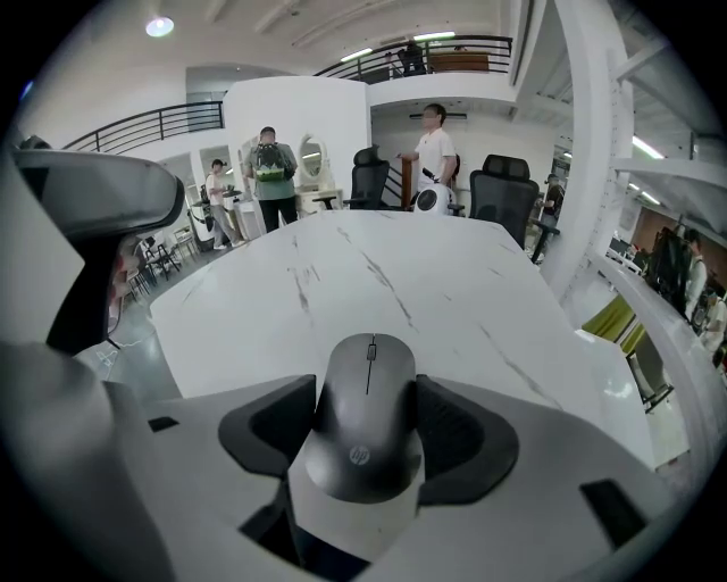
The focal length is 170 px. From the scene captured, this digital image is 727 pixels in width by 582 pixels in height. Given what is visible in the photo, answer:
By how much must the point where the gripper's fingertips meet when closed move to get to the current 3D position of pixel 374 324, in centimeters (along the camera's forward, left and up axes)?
(6.3, -1.6, 2.3)

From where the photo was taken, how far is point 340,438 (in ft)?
0.215

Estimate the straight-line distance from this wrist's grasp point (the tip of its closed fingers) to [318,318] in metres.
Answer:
0.090

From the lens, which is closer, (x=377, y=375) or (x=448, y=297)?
(x=377, y=375)

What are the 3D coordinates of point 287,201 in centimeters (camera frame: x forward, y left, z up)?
(179.9, 91.0, 109.2)

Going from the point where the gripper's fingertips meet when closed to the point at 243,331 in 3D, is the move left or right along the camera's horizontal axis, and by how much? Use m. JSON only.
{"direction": "left", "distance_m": 0.131}

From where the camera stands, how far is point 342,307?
0.633ft

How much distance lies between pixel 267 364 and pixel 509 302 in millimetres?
272

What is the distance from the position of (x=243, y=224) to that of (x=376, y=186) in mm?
2930

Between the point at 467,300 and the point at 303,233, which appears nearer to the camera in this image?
the point at 467,300

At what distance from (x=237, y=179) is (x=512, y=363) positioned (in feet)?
15.421

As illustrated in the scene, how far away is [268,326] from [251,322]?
0.029 metres

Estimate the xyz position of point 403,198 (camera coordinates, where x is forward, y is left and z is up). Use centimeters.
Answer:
(273.9, -67.3, 166.6)

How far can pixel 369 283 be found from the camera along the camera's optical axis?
0.746 ft

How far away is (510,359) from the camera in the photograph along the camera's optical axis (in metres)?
0.120

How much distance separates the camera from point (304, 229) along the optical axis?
1.588 feet

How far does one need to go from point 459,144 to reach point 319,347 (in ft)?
13.622

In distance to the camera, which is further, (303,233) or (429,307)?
(303,233)

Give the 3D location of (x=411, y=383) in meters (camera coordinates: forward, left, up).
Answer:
(0.091, -0.027, -0.051)

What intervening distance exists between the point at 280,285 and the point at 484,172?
145.9 centimetres

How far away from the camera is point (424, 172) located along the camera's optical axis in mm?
1122

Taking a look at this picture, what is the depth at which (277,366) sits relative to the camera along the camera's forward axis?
0.446 ft

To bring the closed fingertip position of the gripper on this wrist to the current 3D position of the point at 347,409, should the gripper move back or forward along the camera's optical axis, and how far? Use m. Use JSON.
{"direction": "back", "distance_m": 0.033}

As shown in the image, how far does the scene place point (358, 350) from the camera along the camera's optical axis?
101 millimetres

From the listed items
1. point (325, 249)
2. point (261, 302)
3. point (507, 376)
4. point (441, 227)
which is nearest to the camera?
point (507, 376)

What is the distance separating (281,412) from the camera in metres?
0.063

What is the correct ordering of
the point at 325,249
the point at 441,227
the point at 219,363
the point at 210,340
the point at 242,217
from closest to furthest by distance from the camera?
the point at 219,363, the point at 210,340, the point at 325,249, the point at 441,227, the point at 242,217
